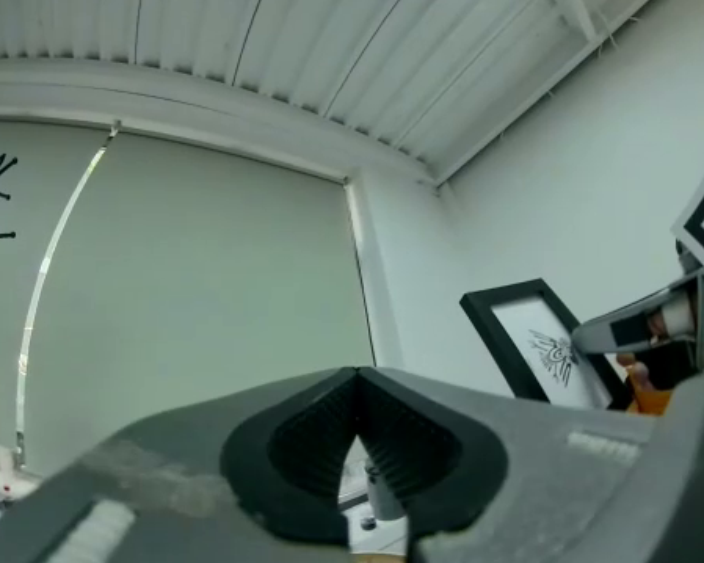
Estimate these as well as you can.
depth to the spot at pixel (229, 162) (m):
1.31
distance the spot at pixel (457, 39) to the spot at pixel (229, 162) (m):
1.73
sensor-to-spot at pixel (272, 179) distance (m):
1.44
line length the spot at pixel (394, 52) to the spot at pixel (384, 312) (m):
1.65
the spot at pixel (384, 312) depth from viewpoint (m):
1.36
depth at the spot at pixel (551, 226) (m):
1.41
